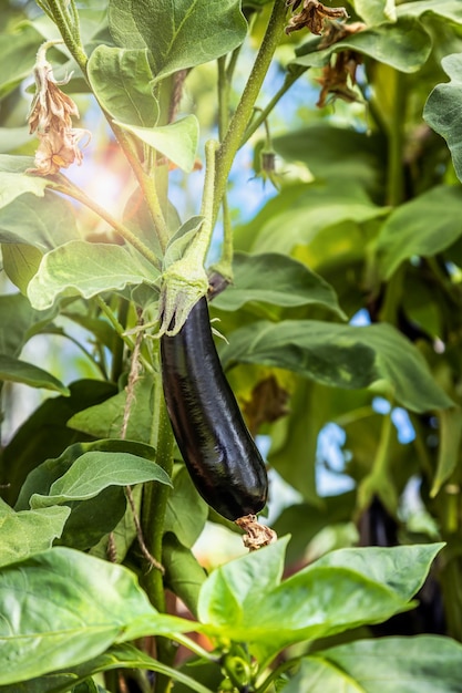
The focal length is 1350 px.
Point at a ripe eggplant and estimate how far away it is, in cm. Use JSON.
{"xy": [209, 421], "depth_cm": 92.6}
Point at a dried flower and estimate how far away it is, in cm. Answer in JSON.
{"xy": [53, 120], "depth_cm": 97.7}
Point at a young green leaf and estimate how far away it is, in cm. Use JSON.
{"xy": [100, 476], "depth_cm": 93.5}
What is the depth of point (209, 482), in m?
0.941
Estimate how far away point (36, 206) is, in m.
1.089
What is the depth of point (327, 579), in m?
0.804
